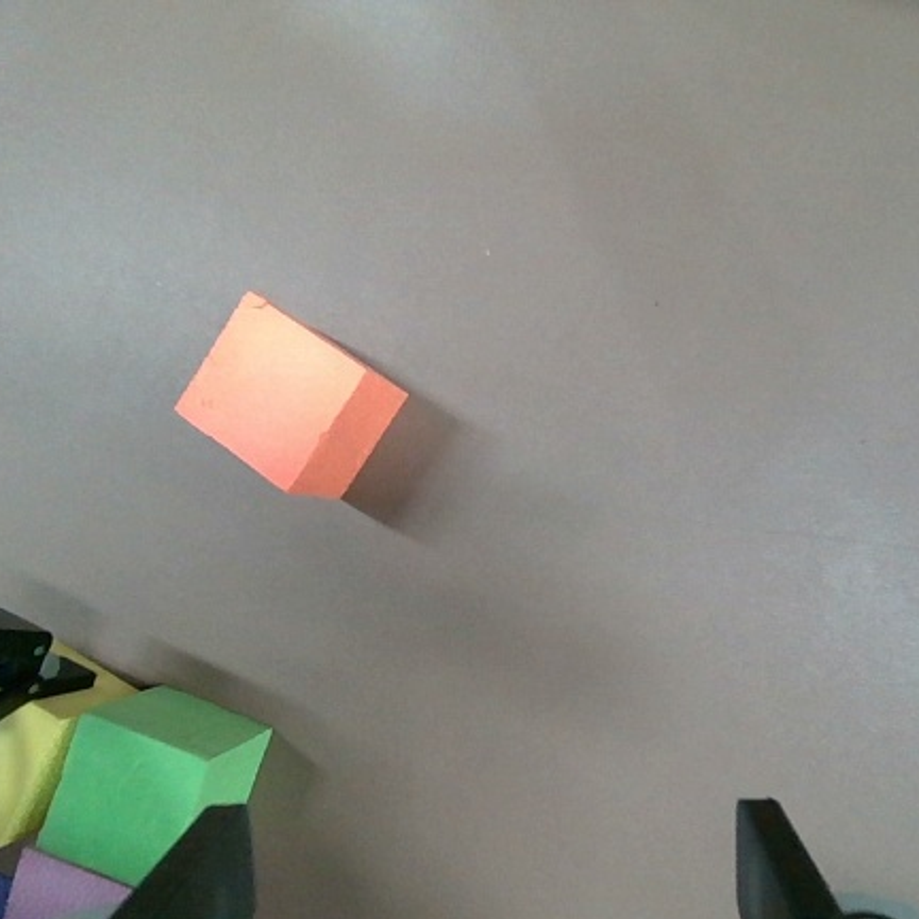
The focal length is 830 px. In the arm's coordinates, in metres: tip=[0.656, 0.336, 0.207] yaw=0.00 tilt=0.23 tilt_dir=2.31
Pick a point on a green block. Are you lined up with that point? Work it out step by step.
Green block: at (154, 756)
Where the gripper would land: (592, 670)
Error right in the picture: about -0.172 m
Error up in the picture: about -0.028 m
Picture right, in the arm's axes = (cos(yaw), sin(yaw)) = (cos(0.00), sin(0.00)) = (1.000, 0.000)
Picture up, in the arm's axes = (-sin(yaw), cos(yaw)) = (0.000, 1.000)
Move = error right * picture right + error up * picture up = -0.172 * (1.000, 0.000) + (-0.028) * (0.000, 1.000) = (-0.172, -0.028) m
Goal = tip + move = (0.656, 0.336) + (-0.172, -0.028) = (0.484, 0.308) m
Length of the move = sqrt((-0.172)^2 + (-0.028)^2) = 0.174 m
Lined up (within 0.02 m)? 0.174 >= 0.02, so no
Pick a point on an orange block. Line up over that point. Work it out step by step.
Orange block: at (301, 409)
Where the gripper would land: (592, 670)
Error right in the picture: about -0.108 m
Error up in the picture: about 0.111 m
Picture right, in the arm's axes = (cos(yaw), sin(yaw)) = (cos(0.00), sin(0.00)) = (1.000, 0.000)
Picture up, in the arm's axes = (-sin(yaw), cos(yaw)) = (0.000, 1.000)
Move = error right * picture right + error up * picture up = -0.108 * (1.000, 0.000) + 0.111 * (0.000, 1.000) = (-0.108, 0.111) m
Goal = tip + move = (0.656, 0.336) + (-0.108, 0.111) = (0.548, 0.447) m
Length of the move = sqrt((-0.108)^2 + 0.111^2) = 0.155 m
Lined up before the move (within 0.02 m)? 0.155 >= 0.02, so no
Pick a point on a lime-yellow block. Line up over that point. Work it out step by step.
Lime-yellow block: at (13, 771)
Where the gripper would land: (592, 670)
Error right in the picture: about -0.238 m
Error up in the picture: about -0.036 m
Picture right, in the arm's axes = (cos(yaw), sin(yaw)) = (cos(0.00), sin(0.00)) = (1.000, 0.000)
Picture up, in the arm's axes = (-sin(yaw), cos(yaw)) = (0.000, 1.000)
Move = error right * picture right + error up * picture up = -0.238 * (1.000, 0.000) + (-0.036) * (0.000, 1.000) = (-0.238, -0.036) m
Goal = tip + move = (0.656, 0.336) + (-0.238, -0.036) = (0.418, 0.300) m
Length of the move = sqrt((-0.238)^2 + (-0.036)^2) = 0.241 m
Lined up before the move (within 0.02 m)? 0.241 >= 0.02, so no
